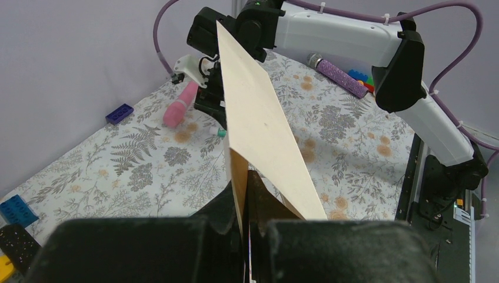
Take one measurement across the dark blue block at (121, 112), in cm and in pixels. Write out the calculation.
True size ≈ 6.7 cm
Edges: (108, 122), (130, 107)
Size in pixels = √((130 - 108)² + (122 - 107)²) = 27 px
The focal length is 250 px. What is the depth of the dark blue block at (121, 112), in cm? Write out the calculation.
Distance from the camera = focal length · true size / size in pixels = 250 · 6.7 / 27 = 62.0 cm
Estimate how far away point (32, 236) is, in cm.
45.7
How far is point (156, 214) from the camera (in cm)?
50.6
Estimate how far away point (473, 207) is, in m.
0.585
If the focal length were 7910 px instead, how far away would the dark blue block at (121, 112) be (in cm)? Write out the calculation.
Distance from the camera = focal length · true size / size in pixels = 7910 · 6.7 / 27 = 1962.9 cm
